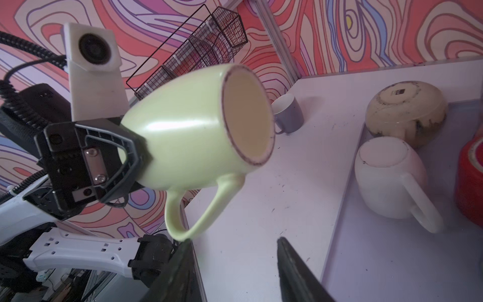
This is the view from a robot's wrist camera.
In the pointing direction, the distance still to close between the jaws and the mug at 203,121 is 1.8 cm.
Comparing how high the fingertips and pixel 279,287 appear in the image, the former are higher.
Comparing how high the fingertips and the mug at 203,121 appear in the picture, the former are lower.
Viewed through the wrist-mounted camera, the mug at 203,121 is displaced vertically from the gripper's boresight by 6.2 cm up.
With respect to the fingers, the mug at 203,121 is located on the left.
